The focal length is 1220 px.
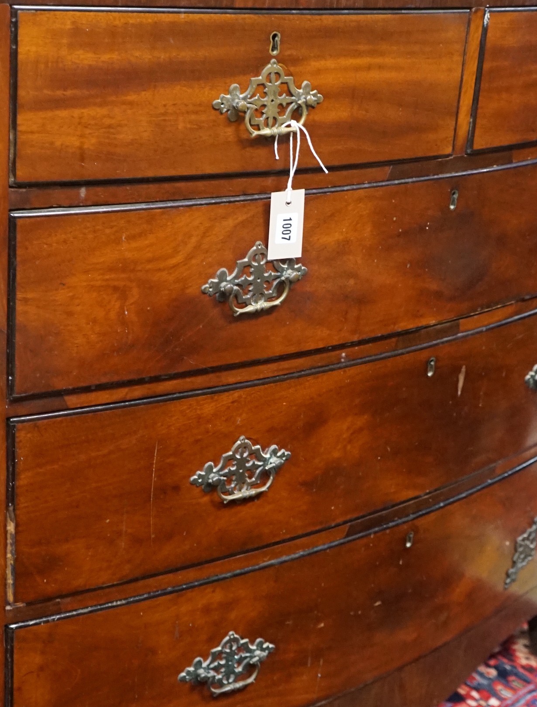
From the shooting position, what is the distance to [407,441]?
1.62 m

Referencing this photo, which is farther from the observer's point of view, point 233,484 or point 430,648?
point 430,648

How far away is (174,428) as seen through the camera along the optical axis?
1368 millimetres

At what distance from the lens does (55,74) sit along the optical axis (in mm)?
1156

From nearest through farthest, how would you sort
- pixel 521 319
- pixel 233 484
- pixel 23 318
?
pixel 23 318 < pixel 233 484 < pixel 521 319

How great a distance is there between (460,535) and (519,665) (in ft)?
2.03

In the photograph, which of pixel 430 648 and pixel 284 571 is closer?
pixel 284 571

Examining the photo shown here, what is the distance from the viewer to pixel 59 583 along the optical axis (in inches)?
53.4

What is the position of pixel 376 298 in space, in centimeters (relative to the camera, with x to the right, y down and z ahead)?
(13, -7, 149)

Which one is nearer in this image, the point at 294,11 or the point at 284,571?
the point at 294,11

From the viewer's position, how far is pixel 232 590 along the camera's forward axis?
1.51 m

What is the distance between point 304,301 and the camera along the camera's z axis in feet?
4.65

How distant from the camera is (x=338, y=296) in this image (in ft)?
4.75

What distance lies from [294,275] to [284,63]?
0.76ft

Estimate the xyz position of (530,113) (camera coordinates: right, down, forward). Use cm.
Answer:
(33, -30, 157)

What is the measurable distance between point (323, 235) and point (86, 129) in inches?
12.8

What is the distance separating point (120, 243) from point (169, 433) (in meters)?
0.24

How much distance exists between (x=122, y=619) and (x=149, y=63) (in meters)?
0.63

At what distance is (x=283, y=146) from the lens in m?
1.33

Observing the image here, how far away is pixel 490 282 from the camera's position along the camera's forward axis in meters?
1.64

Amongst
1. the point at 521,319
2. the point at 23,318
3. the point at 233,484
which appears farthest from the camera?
the point at 521,319

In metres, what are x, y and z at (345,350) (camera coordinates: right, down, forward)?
(0.09, 0.00, 1.49)

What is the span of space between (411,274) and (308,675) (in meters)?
0.57
